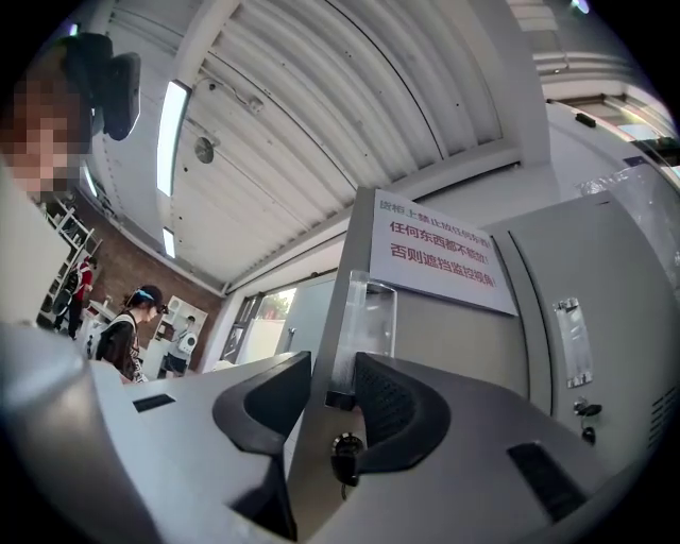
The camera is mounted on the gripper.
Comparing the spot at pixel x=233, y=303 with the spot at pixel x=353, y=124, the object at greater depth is the spot at pixel x=233, y=303.
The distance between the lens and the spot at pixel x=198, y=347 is 3.03 meters.
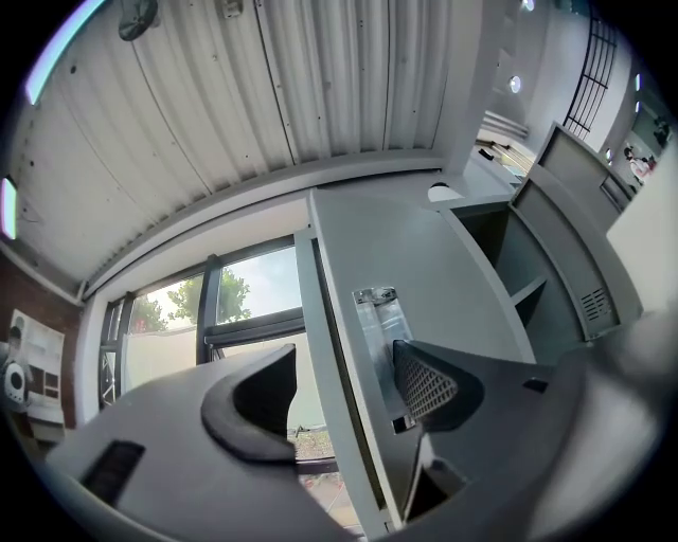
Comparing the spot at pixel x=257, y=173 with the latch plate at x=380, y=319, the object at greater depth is the spot at pixel x=257, y=173.
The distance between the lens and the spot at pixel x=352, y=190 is 1.08 meters.
